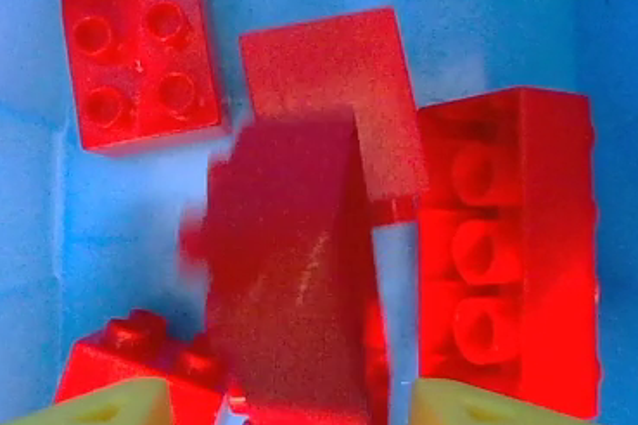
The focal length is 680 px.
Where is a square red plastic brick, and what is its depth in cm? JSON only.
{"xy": [132, 16], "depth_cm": 15.0}
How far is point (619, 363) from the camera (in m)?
0.142
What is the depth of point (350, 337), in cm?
9.6
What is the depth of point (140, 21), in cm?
14.9
